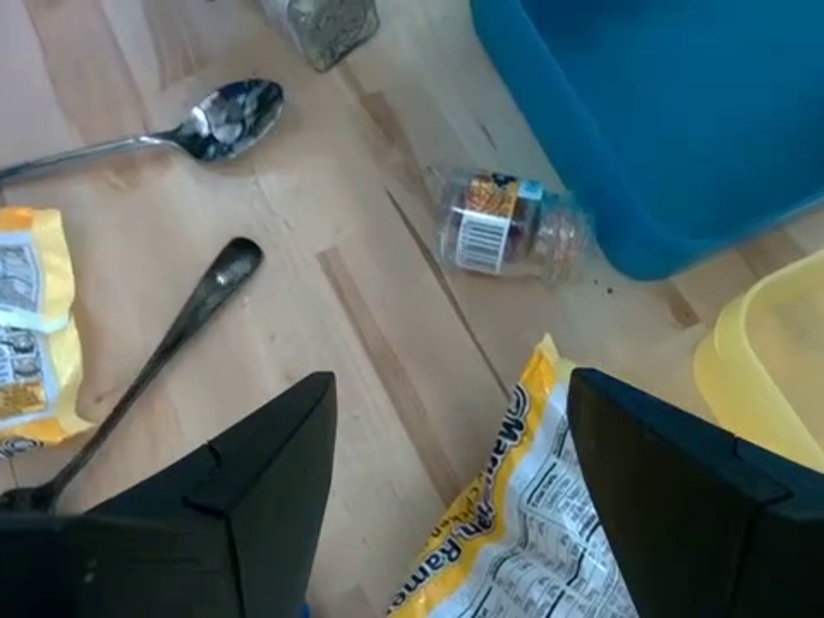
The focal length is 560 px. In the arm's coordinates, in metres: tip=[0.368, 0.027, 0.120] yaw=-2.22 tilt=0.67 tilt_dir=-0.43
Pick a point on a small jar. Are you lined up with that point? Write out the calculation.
Small jar: pixel (508, 224)
Where the gripper would land if lowered vertically: (490, 441)
Offset right in the image ≈ 0.012 m
Offset up in the image ≈ 0.079 m
Image right, in the arm's axes = (cos(yaw), sin(yaw)) = (cos(-2.22), sin(-2.22)) = (-0.605, -0.797)
Image up, in the arm's axes = (-sin(yaw), cos(yaw)) = (0.797, -0.605)
Move = offset right × image right + offset up × image up = 0.012 × (-0.605, -0.797) + 0.079 × (0.797, -0.605) = (0.056, -0.057) m
Goal = tip + move = (0.368, 0.027) + (0.056, -0.057) = (0.424, -0.030) m
Distance to move = √(0.056² + (-0.057)²) = 0.080 m
Lined up (within 0.02 m)? 0.080 ≥ 0.02, so no
